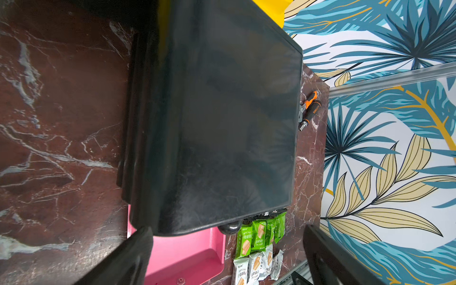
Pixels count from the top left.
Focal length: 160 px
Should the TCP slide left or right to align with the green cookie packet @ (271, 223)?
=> right
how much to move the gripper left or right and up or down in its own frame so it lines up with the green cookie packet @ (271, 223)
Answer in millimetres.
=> right: 128 mm, down: 315 mm
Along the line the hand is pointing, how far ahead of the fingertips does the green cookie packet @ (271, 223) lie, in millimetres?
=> 249 mm
